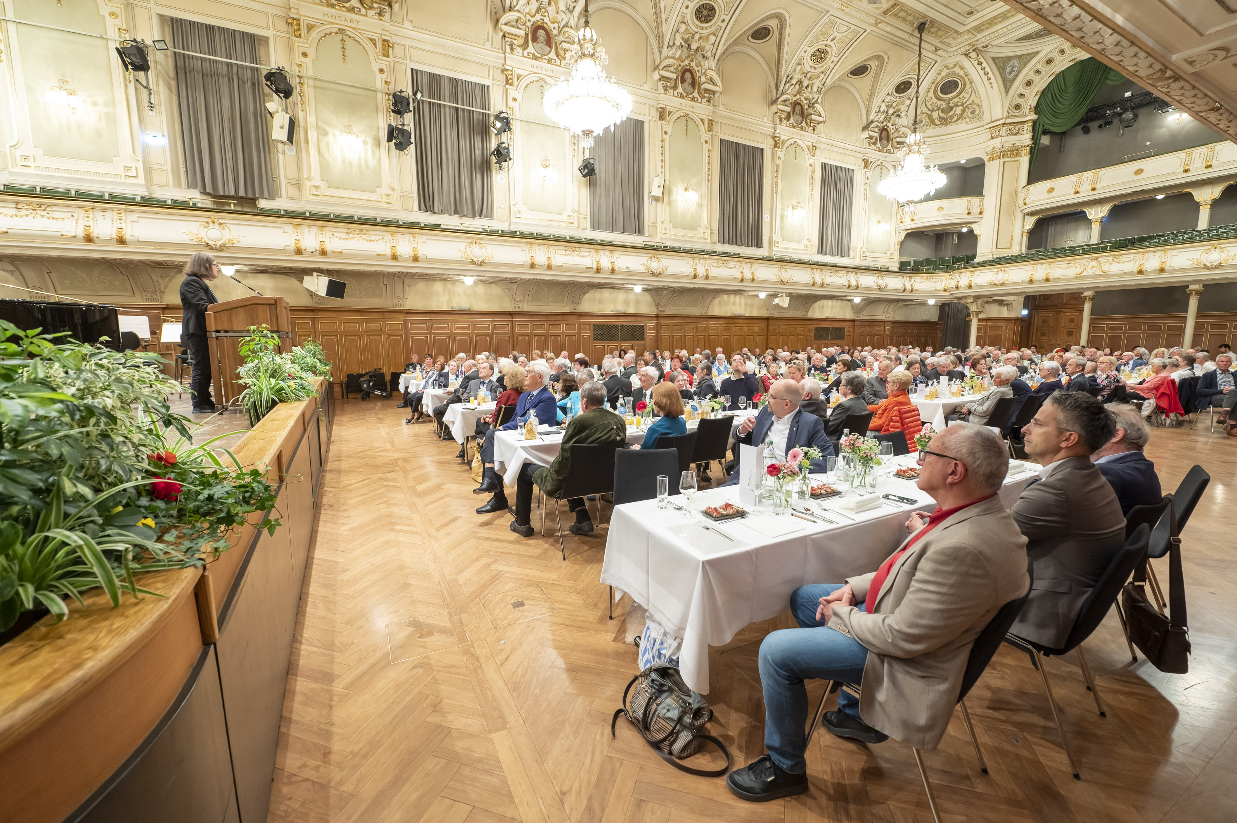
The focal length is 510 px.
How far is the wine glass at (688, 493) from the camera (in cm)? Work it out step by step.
Opposite edges: (691, 470), (684, 516)
Physical span ≈ 24.9 cm
Span in the image = √((691 - 684)² + (516 - 470)²) = 47 px
Distance from the camera = focal length · physical span / span in the image = 510 · 24.9 / 47 = 270.2 cm
